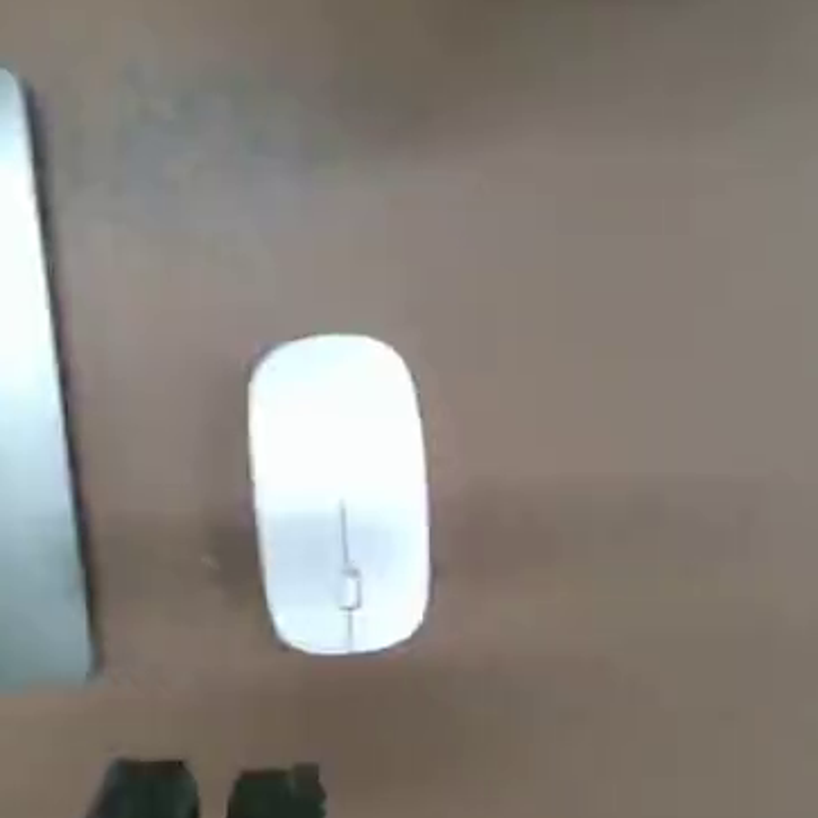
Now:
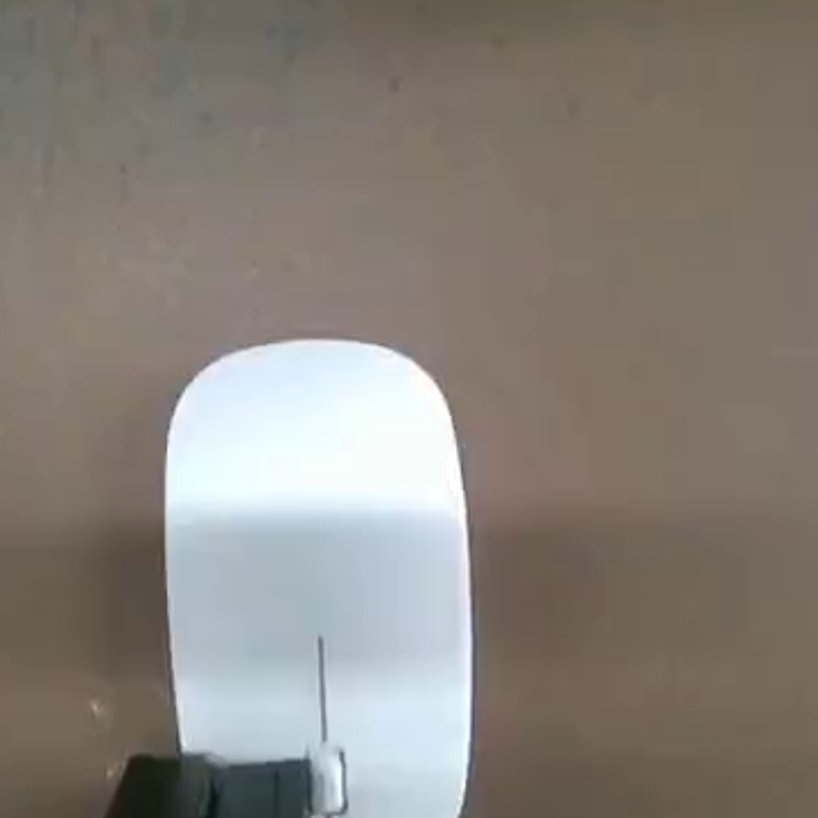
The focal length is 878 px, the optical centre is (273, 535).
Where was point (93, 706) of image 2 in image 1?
[205, 559]
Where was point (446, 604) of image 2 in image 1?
[420, 480]
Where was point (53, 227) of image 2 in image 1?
[174, 261]
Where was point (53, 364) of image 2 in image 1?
[177, 346]
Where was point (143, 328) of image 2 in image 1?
[231, 321]
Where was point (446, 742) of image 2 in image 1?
[423, 563]
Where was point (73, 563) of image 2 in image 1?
[193, 467]
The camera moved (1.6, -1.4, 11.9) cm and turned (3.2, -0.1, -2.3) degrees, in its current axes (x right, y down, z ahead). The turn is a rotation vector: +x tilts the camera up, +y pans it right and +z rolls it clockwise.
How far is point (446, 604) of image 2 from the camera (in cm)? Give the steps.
Same point in image 1: (420, 480)
Lens distortion: small
Without the rotation = (420, 480) rotated by (-3.2, 0.1, 2.3) degrees = (422, 535)
Shift in y = 535 - 604 = -69 px
Pixels from centre = 535 - 535 = 0 px
Depth = (focal length × move down - pixels from centre × move ahead) / shift = (878 × (-1.4) - 0 × 11.9) / (-69) = (-1229.2 - 0) / (-69) = -1229.2 / (-69) = 17.8 cm
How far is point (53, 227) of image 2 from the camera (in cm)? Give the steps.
Same point in image 1: (174, 261)
Lens distortion: small
Without the rotation = (174, 261) rotated by (-3.2, 0.1, 2.3) degrees = (187, 310)
Shift in x = 187 - 53 = 134 px
Pixels from centre = 187 - 273 = -86 px
Depth = (focal length × move right - pixels from centre × move ahead) / shift = (878 × 1.6 - (-86) × 11.9) / 134 = (1404.8 - (-1023.4)) / 134 = 2428.2 / 134 = 18.1 cm
